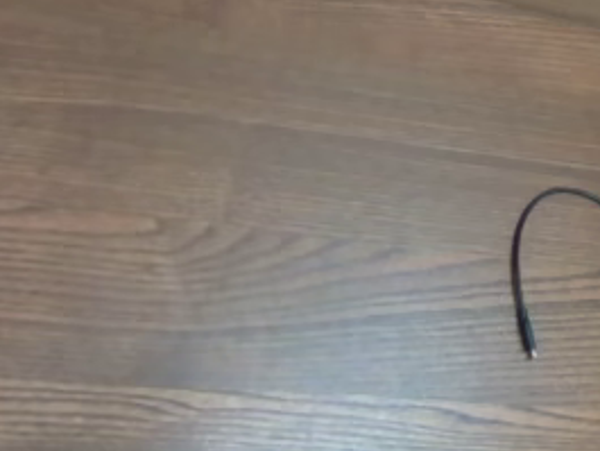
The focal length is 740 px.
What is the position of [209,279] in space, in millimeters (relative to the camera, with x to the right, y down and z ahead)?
(-63, 40, 552)

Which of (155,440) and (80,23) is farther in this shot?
(80,23)

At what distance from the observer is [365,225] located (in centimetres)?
58.6

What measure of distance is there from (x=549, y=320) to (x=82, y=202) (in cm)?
36.6

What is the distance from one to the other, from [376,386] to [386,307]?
0.062 metres

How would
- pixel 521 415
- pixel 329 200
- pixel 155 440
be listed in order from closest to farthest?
pixel 155 440 < pixel 521 415 < pixel 329 200

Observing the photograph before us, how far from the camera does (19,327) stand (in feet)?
1.716

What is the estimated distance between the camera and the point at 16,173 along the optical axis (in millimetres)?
564

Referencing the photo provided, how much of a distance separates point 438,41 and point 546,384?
31.6 centimetres

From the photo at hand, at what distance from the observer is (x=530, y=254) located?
596mm

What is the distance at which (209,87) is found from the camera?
61.2 cm

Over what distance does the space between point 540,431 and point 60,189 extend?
0.397 m

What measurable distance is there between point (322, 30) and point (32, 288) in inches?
12.22

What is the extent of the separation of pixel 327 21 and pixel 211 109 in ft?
0.437

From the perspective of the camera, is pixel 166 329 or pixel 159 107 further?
pixel 159 107

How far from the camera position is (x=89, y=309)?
533 millimetres

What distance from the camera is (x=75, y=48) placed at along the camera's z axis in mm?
607

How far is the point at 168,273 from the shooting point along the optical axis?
550mm

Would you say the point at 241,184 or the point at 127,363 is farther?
the point at 241,184

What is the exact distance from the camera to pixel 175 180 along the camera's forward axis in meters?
0.578

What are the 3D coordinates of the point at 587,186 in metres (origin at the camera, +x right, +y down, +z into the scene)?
(0.255, -0.035, 0.628)

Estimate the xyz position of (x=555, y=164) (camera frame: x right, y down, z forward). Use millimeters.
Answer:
(226, -55, 632)

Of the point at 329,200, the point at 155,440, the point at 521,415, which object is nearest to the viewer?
the point at 155,440
